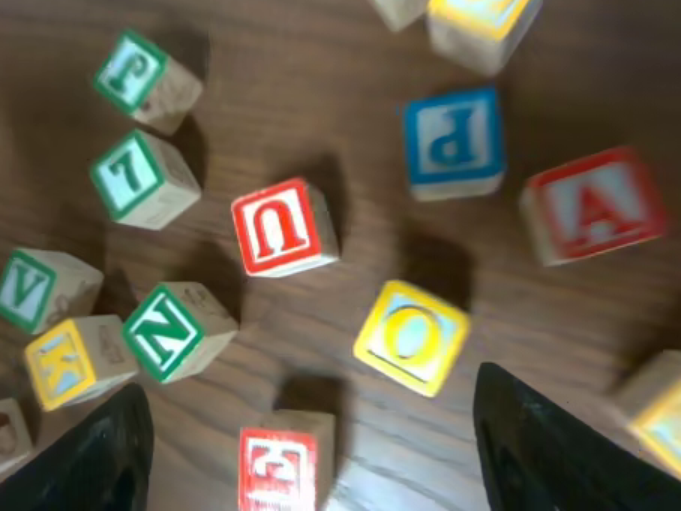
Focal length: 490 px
Q1. If the gripper moves 90 mm in the direction it points, is it still short of the yellow-framed cube at pixel (414, 333), or not?
A1. no

Q2. How far left or right, up or down, and forward or back must the fingertips move to reach the red-faced block at pixel (591, 204)? I need it in mm. Roughly is fine. Number only. Count right and up and forward as positive.
A2. (90, 19, 68)

Q3. how far left or right do the fingers have to go to be in line with the yellow-framed cube at pixel (414, 333)
I need it in mm. Roughly is fine. Number only. Use signs: + is right.
A3. 38

